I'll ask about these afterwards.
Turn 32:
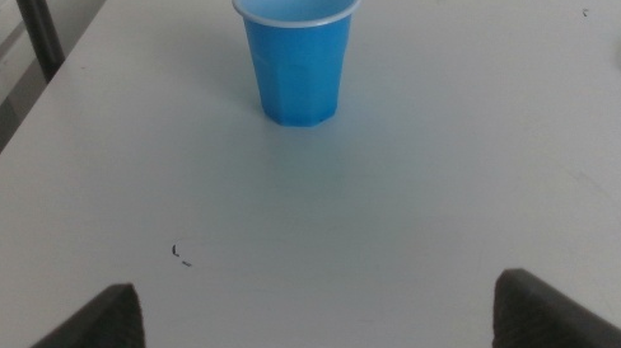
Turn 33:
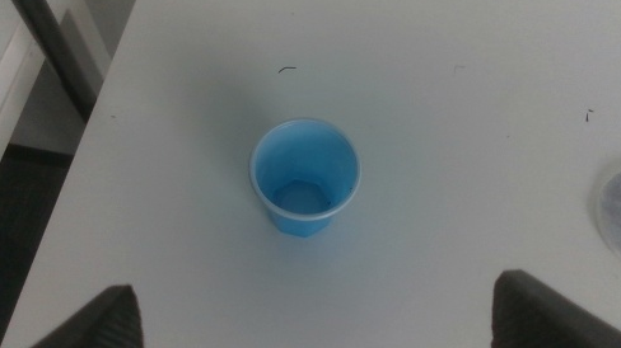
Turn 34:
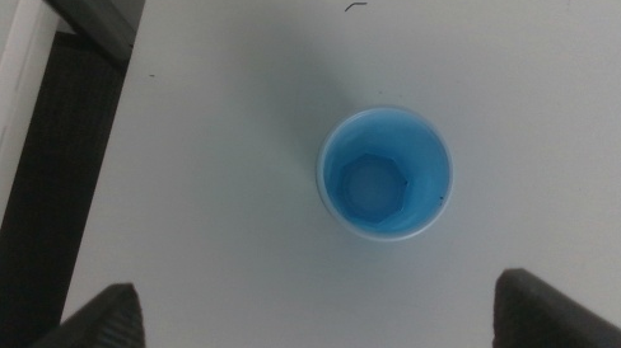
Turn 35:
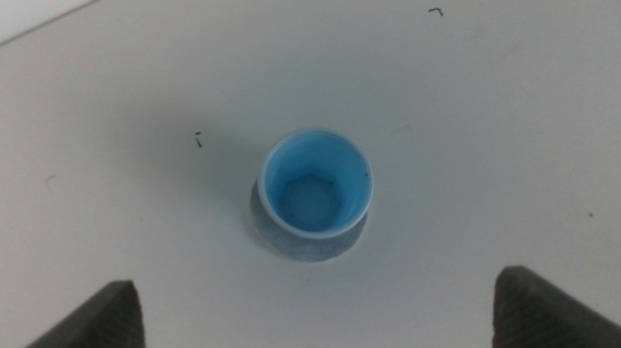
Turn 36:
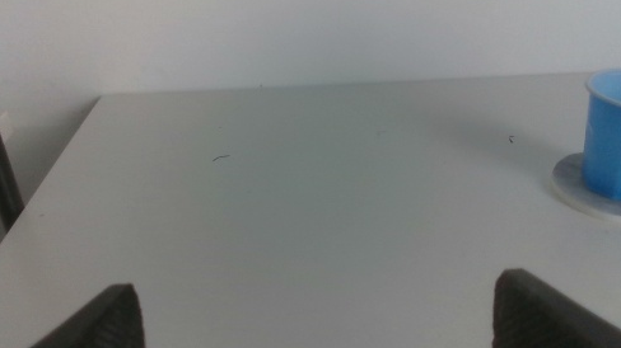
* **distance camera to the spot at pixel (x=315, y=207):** 451 mm
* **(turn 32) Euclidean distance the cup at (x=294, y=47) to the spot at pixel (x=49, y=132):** 173 mm
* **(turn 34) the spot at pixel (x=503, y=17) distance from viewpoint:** 401 mm
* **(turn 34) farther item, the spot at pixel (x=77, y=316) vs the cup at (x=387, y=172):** The cup at (x=387, y=172)
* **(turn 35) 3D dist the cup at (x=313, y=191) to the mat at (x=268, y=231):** 46 mm
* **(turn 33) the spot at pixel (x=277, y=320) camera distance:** 405 mm
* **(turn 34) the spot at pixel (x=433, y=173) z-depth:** 333 mm
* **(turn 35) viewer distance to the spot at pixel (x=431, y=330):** 424 mm
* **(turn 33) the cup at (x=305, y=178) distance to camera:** 442 mm
